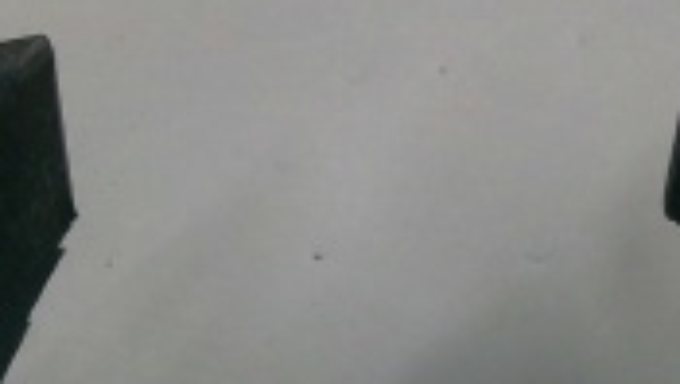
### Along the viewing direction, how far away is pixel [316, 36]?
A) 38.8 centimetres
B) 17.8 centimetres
B

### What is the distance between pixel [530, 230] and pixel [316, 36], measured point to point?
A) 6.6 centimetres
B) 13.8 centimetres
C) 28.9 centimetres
A

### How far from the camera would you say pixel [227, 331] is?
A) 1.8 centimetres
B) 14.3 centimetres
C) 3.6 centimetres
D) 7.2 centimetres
B

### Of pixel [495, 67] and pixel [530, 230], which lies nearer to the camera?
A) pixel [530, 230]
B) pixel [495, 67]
A

